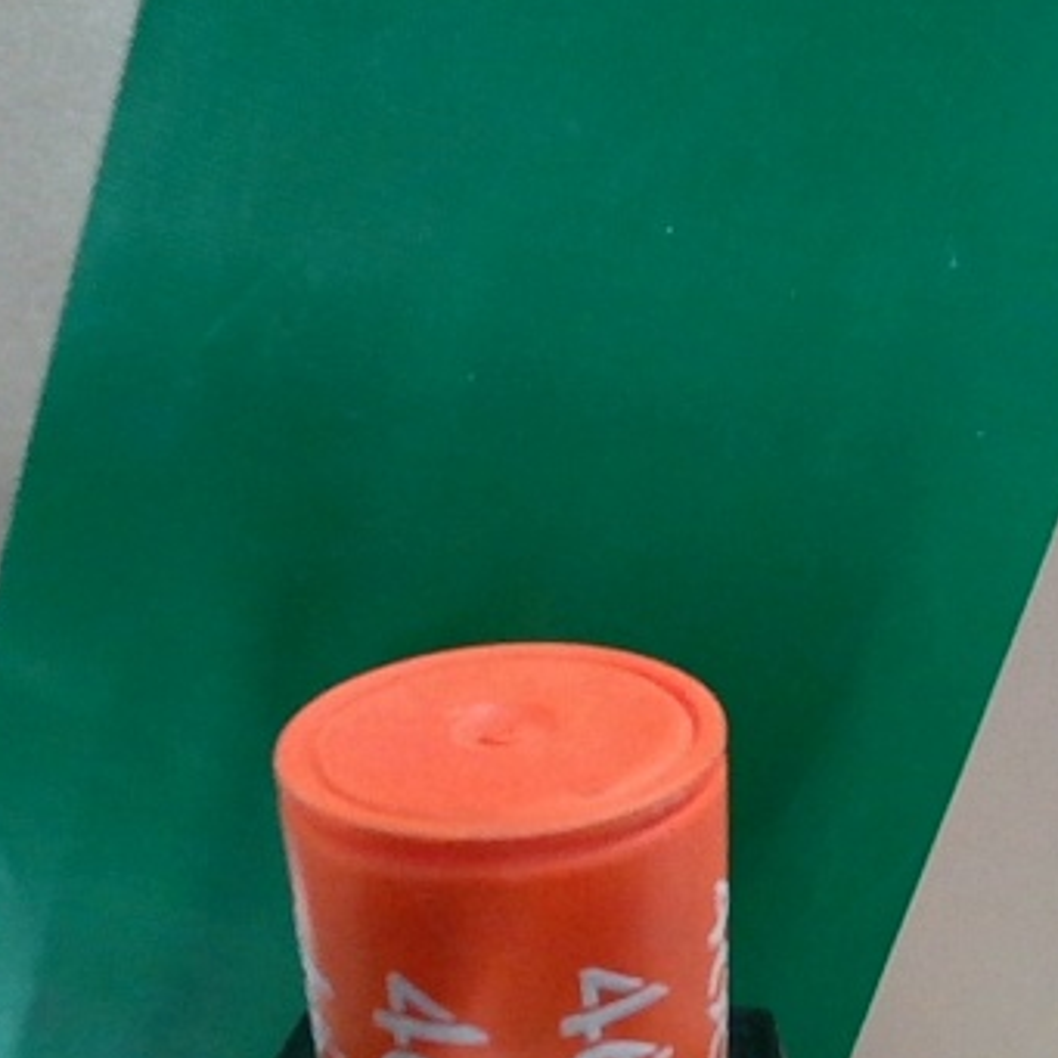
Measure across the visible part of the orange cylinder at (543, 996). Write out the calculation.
True span ~ 4.2 cm
Endpoints: (313, 1000), (725, 993)
Span in the image = sqrt((725 - 313)**2 + (1000 - 993)**2) = 412 px
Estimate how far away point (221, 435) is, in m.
0.16
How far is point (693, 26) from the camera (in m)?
0.17
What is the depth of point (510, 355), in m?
0.17
